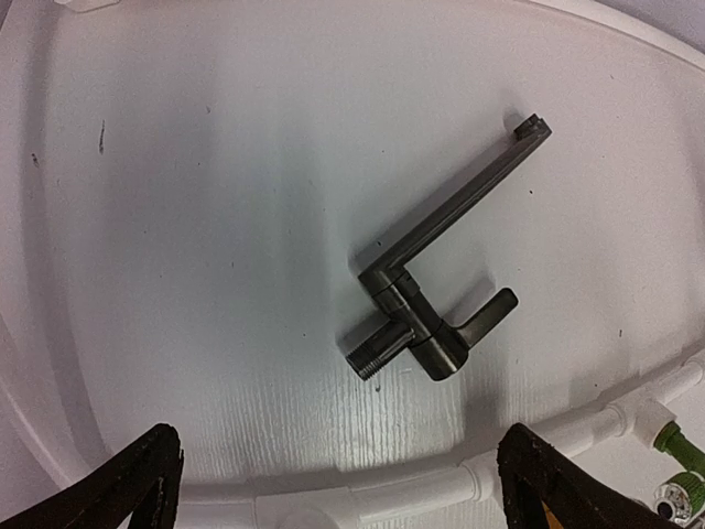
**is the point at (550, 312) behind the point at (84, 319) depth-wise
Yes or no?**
yes

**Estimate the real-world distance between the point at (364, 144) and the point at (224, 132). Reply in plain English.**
About 4 inches apart.

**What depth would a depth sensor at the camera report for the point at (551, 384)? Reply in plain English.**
The camera is 10 inches from the point at (551, 384).

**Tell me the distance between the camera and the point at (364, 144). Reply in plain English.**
Its depth is about 10 inches.

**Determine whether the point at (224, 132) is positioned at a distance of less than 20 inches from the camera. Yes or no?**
yes

